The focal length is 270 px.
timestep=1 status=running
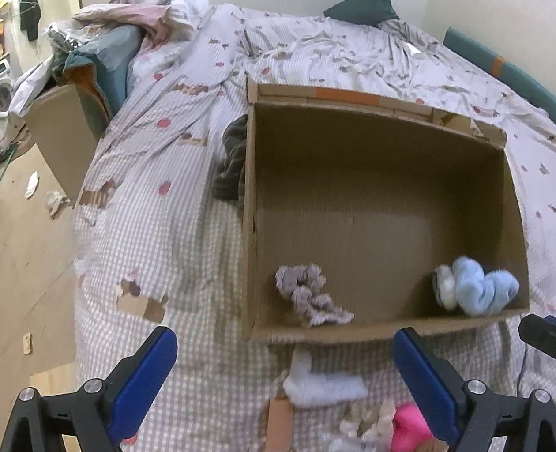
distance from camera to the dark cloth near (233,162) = 316 mm.
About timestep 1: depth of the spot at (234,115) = 488 mm.
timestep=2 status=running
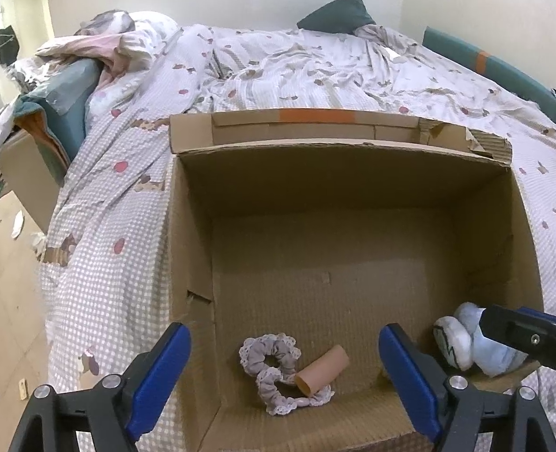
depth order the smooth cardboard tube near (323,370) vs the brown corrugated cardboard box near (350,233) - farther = The brown corrugated cardboard box.
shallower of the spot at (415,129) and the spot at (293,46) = The spot at (415,129).
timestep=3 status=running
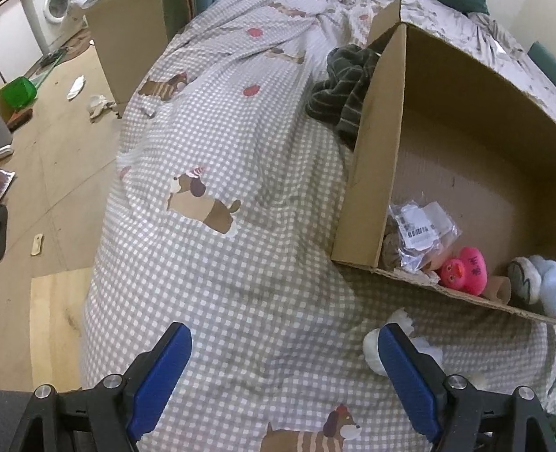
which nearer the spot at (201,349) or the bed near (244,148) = The spot at (201,349).
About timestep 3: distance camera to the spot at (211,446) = 132 mm.
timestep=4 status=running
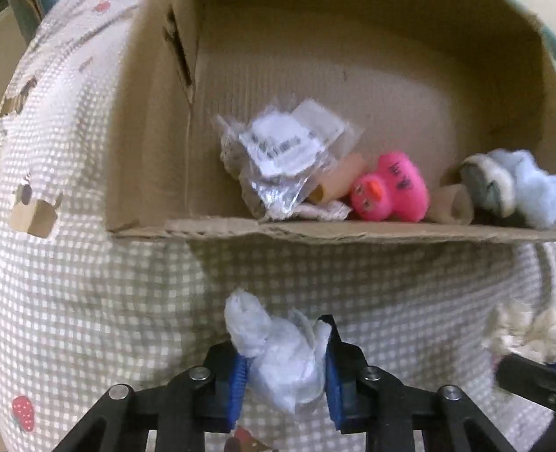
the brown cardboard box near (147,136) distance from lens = 79 mm.
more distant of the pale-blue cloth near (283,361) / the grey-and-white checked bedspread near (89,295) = The grey-and-white checked bedspread.
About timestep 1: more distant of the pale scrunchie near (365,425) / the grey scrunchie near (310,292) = The grey scrunchie.
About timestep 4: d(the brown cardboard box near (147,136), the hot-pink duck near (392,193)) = 121 mm.
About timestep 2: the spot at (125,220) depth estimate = 320 mm.
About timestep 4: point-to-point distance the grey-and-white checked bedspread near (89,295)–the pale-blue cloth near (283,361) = 108 mm.
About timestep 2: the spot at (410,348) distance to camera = 84 mm.
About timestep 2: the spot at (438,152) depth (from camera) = 171 mm.
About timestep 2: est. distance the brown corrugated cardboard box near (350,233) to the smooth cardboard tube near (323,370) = 129 mm.
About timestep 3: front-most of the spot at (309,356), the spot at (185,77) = The spot at (309,356).
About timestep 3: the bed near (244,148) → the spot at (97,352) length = 221 mm.
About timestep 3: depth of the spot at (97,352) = 160 mm.
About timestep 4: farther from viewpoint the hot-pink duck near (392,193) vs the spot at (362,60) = The spot at (362,60).
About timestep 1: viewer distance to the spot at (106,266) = 278 mm.
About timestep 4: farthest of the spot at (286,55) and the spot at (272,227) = The spot at (286,55).
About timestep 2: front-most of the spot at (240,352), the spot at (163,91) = The spot at (240,352).
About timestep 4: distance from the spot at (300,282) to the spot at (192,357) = 65 mm.
